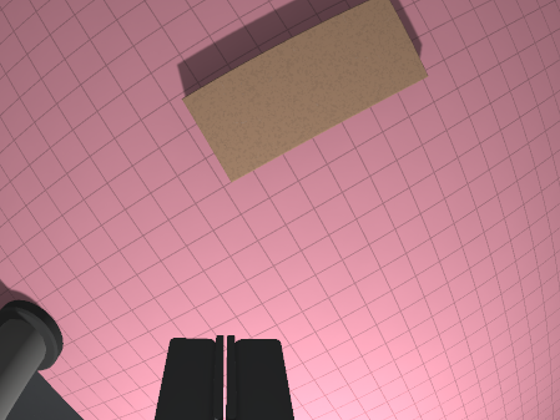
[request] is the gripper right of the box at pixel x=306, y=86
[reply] no
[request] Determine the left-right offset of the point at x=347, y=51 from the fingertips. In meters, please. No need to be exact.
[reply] That's 0.10 meters to the right.
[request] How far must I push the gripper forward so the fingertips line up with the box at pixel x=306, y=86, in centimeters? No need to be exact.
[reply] The box at pixel x=306, y=86 is 25 centimeters ahead.
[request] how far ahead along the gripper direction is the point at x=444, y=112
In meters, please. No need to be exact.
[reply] Still 0.27 meters.
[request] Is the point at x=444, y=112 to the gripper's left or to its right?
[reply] For the point at x=444, y=112, it's right.
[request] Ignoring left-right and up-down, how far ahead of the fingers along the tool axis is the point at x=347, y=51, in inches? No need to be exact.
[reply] 10 inches forward.
